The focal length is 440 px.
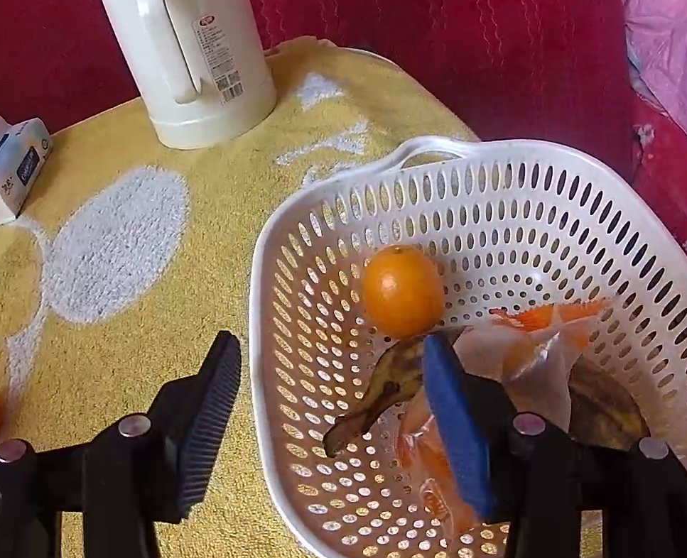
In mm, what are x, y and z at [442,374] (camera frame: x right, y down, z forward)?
(24, 23, 103)

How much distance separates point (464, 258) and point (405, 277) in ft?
0.161

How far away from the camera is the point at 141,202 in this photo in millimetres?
316

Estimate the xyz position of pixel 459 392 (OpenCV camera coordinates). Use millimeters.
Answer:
(26, 26, 93)

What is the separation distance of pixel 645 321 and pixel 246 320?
0.202 m

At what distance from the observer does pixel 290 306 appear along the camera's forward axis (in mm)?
171

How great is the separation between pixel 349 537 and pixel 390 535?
13 mm

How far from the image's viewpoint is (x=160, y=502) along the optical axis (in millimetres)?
67

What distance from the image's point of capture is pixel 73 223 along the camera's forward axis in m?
0.318

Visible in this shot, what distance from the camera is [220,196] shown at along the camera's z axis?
0.304 m

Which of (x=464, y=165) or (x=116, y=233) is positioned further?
(x=116, y=233)

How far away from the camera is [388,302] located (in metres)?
0.191

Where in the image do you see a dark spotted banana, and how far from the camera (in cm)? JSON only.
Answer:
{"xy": [381, 392], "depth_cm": 16.9}

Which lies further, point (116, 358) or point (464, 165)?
point (116, 358)

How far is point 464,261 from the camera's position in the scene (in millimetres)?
222

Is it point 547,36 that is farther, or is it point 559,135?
point 559,135

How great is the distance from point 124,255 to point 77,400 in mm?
112

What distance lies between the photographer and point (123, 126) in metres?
0.408

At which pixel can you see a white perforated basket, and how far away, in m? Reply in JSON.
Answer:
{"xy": [509, 221], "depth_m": 0.210}

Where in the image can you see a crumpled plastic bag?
[539,341]
